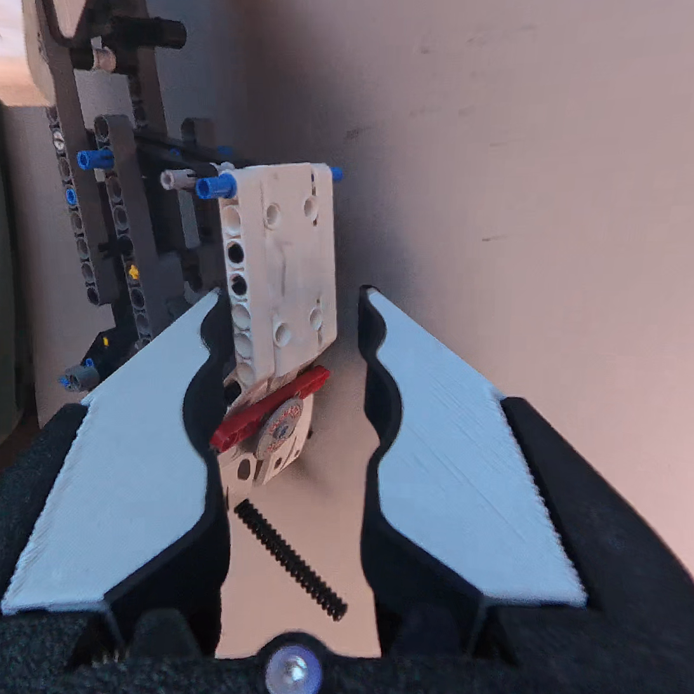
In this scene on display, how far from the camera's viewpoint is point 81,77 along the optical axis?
0.733 feet

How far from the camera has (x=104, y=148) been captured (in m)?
0.146

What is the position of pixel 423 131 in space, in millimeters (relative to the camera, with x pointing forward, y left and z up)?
(159, -22, 66)

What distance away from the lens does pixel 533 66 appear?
14.1 centimetres

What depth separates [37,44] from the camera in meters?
0.083

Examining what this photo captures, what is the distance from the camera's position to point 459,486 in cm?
8.0

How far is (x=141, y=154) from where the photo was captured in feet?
0.499

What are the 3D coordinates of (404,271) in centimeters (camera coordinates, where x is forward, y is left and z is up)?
(17.3, -1.7, 2.5)

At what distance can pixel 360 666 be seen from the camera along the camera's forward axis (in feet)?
0.173

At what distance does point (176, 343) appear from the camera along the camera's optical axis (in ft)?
0.350

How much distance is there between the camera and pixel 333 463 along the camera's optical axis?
206 millimetres

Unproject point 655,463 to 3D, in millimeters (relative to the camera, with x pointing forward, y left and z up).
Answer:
(150, -83, -32)
